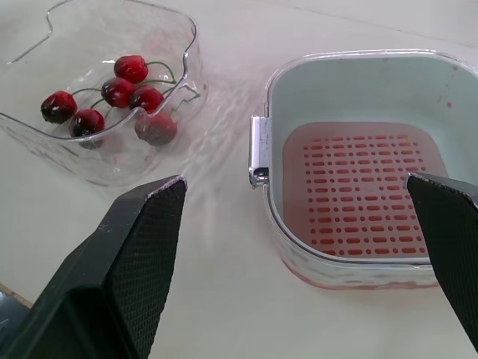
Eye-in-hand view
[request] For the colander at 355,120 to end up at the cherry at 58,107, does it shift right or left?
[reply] Left.
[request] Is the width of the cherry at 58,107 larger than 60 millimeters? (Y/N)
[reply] N.
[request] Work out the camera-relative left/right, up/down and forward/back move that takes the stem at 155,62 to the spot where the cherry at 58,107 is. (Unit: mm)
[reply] 71 millimeters to the left, then 54 millimeters down, then 45 millimeters back.
